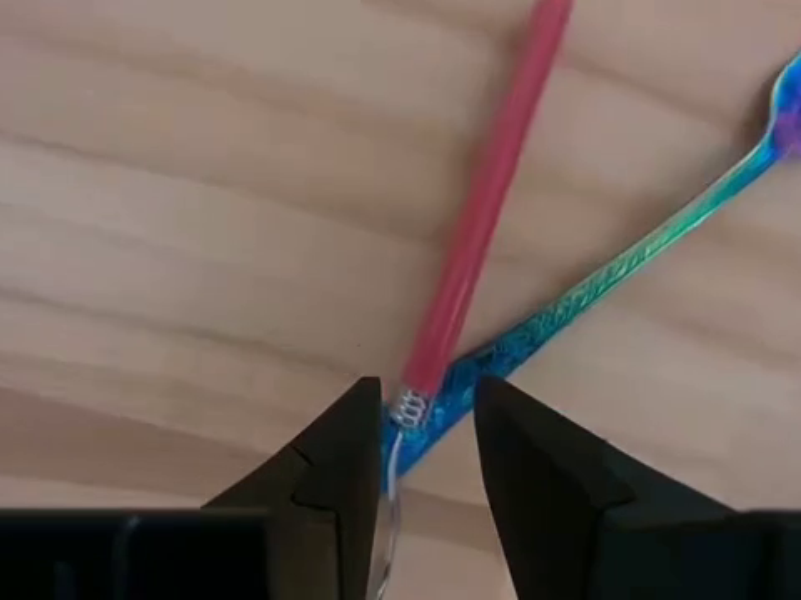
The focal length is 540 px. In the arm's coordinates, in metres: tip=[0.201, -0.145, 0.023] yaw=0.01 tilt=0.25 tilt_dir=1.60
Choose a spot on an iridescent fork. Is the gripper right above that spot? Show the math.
Iridescent fork: pixel (688, 217)
Going straight down, the gripper lands at: (425, 365)
Offset right in the picture: about 0.065 m
Offset up in the picture: about 0.037 m
Picture right, in the arm's axes = (cos(yaw), sin(yaw)) = (cos(0.01), sin(0.01)) = (1.000, 0.010)
Picture up, in the arm's axes = (-sin(yaw), cos(yaw)) = (-0.010, 1.000)
Move = offset right * picture right + offset up * picture up = 0.065 * (1.000, 0.010) + 0.037 * (-0.010, 1.000) = (0.065, 0.038) m
Goal = tip + move = (0.201, -0.145) + (0.065, 0.038) = (0.266, -0.107) m
Distance to move = sqrt(0.065^2 + 0.038^2) = 0.075 m
Lined up (within 0.02 m)? 0.075 >= 0.02, so no
